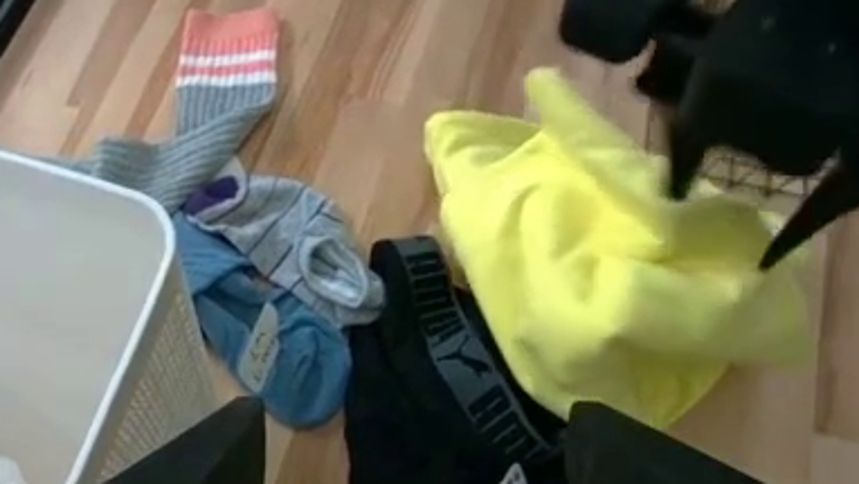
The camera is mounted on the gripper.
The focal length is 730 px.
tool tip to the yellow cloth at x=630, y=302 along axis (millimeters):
244
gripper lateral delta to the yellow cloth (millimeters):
128 right
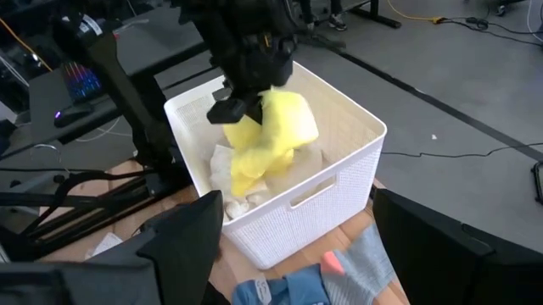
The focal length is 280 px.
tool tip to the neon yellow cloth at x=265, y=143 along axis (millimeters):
325
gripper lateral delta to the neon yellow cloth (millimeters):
29 left
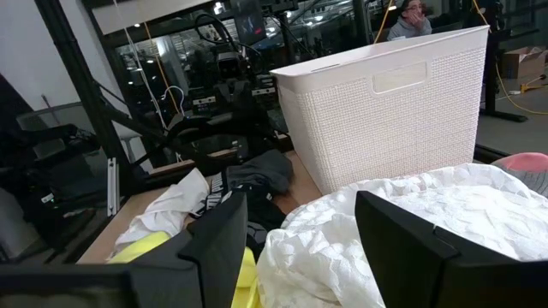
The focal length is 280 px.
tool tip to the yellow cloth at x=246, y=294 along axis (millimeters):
120
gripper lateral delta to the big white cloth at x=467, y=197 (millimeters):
163 right
